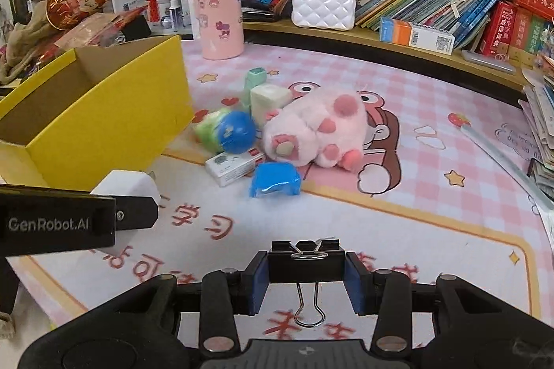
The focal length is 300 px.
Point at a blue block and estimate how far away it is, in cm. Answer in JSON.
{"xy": [274, 181], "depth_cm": 26.5}
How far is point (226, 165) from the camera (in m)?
0.285
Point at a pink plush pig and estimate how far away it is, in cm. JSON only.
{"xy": [316, 128], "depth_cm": 27.0}
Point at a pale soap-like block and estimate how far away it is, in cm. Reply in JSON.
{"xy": [268, 101], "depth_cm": 31.3}
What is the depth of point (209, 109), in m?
0.387
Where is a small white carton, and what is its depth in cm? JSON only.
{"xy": [233, 166], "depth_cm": 28.4}
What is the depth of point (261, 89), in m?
0.320
